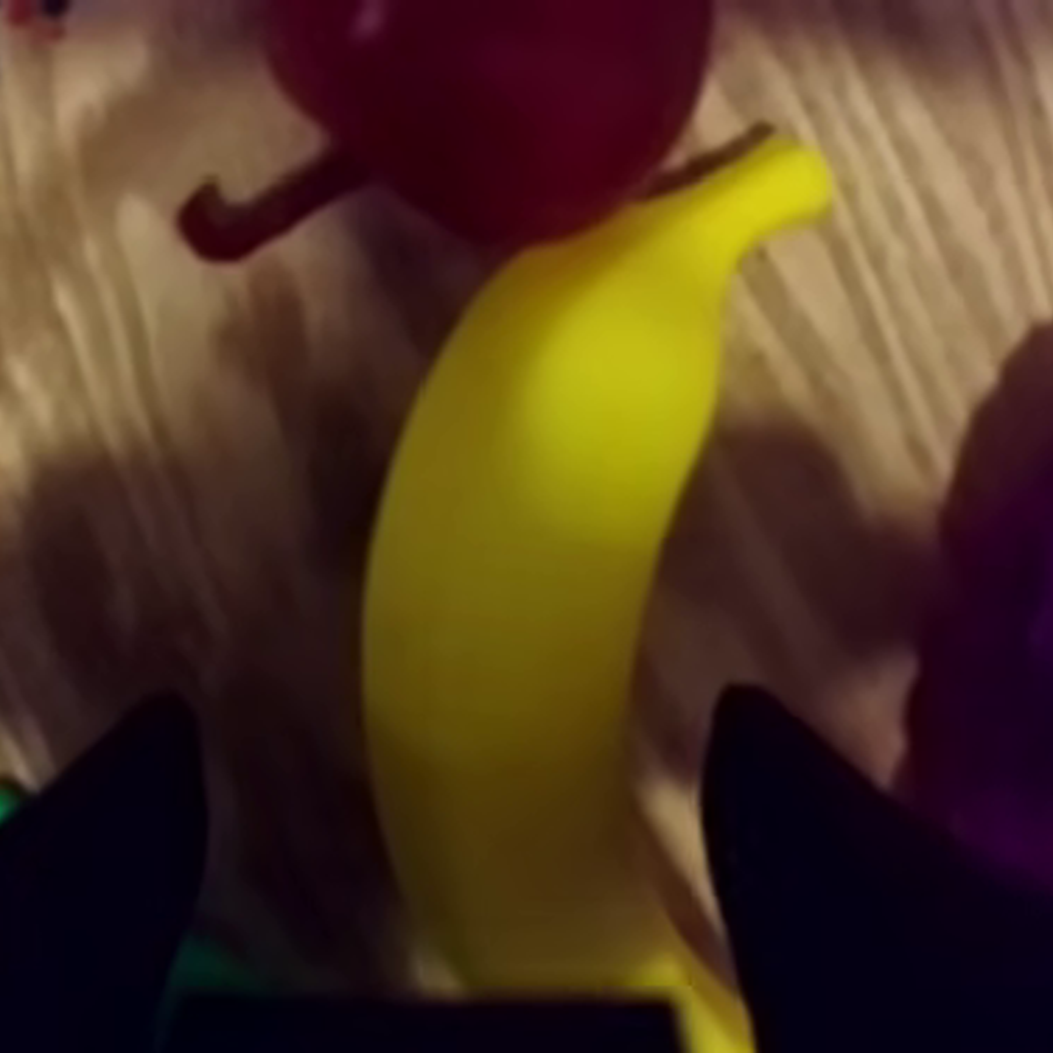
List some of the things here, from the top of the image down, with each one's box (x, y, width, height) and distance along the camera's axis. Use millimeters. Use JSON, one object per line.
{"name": "red toy cherry", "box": [182, 0, 532, 260], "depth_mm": 101}
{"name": "yellow toy banana", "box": [364, 143, 468, 910], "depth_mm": 112}

